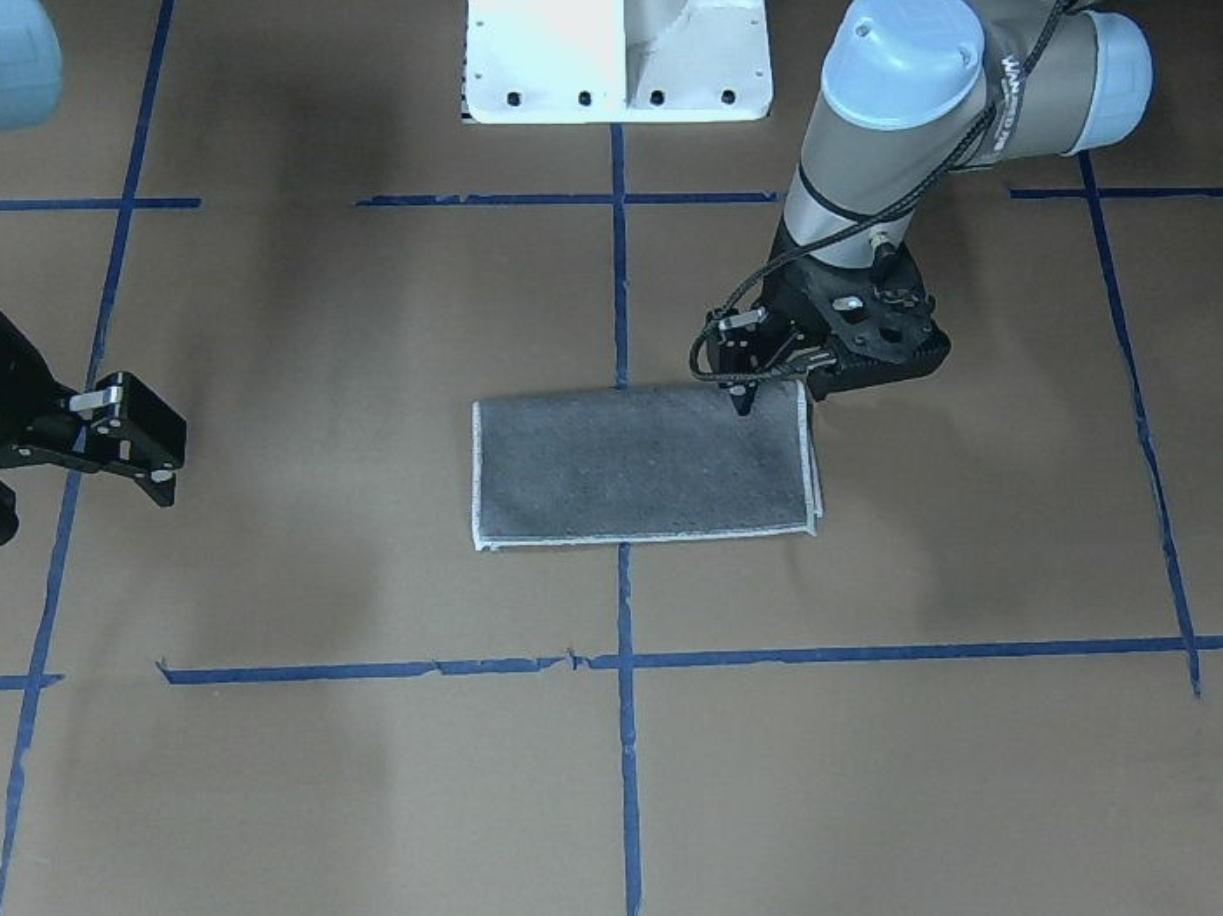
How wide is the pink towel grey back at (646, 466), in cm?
11.6
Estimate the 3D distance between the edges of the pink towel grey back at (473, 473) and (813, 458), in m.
0.25
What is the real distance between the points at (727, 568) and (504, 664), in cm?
17.1
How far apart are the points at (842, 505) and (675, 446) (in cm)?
13.1
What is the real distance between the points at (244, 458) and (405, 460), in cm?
11.6
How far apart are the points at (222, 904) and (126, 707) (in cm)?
15.2
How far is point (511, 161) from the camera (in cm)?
100.9
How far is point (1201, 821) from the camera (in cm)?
80.8
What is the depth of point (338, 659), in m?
0.82
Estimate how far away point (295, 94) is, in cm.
102.3
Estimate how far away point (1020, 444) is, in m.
0.92
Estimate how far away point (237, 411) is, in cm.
89.7
